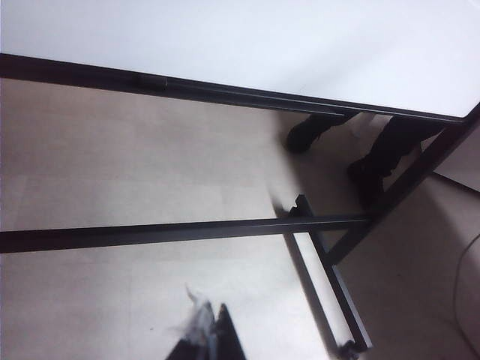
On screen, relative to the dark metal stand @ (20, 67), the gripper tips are lower.
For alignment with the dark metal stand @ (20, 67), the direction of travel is left.
